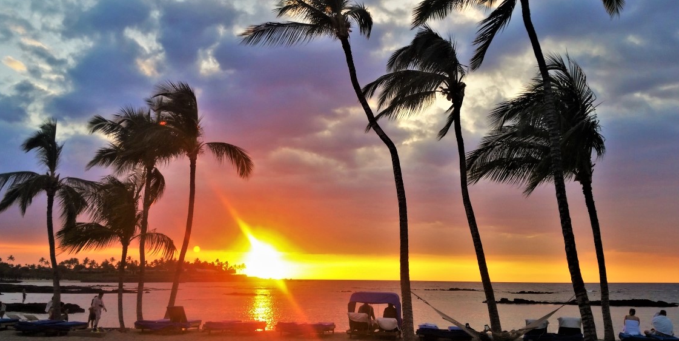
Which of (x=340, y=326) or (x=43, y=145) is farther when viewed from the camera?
(x=340, y=326)

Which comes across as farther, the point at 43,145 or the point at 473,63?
the point at 43,145

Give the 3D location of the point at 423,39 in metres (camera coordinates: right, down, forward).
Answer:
(2.66, -4.17, 15.43)

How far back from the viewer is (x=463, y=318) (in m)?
43.2

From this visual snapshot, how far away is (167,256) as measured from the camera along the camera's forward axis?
18500 mm

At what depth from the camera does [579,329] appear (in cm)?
1574

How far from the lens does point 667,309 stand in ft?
201

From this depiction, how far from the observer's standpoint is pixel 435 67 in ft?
49.4

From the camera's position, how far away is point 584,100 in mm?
12744

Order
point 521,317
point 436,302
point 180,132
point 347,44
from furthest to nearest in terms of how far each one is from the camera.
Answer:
point 436,302, point 521,317, point 180,132, point 347,44

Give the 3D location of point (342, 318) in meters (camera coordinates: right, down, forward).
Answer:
(0.25, 12.38, 40.35)

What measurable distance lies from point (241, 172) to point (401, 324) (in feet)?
28.0

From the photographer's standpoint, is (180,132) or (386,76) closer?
(386,76)

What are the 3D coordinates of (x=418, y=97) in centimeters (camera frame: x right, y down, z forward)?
(251, -233, 1546)

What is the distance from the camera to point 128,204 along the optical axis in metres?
18.4

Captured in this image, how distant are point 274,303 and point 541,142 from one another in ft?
201

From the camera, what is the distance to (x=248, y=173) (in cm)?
1973

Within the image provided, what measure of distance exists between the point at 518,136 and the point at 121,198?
14372 millimetres

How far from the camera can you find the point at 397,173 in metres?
14.3

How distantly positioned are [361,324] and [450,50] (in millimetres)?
9604

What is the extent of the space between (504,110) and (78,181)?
17.6m

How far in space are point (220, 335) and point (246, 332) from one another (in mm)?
944

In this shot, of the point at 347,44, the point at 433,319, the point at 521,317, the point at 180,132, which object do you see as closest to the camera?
the point at 347,44
